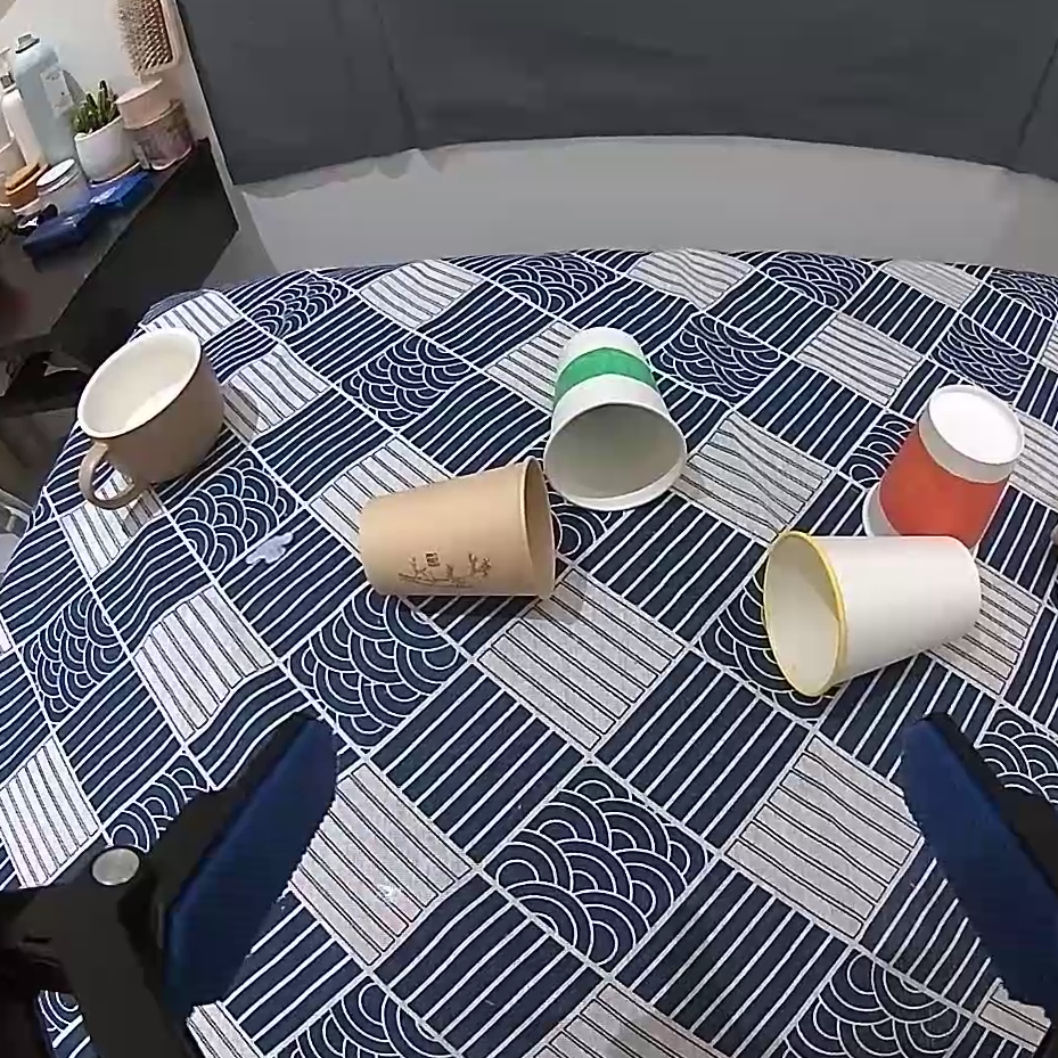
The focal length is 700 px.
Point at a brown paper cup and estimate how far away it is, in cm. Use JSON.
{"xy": [468, 535], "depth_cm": 30.7}
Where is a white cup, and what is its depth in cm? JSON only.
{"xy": [847, 607], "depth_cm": 27.1}
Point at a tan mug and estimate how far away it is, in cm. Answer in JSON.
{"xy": [133, 427], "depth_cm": 34.0}
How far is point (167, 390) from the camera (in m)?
0.399
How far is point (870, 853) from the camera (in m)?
0.274
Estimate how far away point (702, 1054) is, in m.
0.225
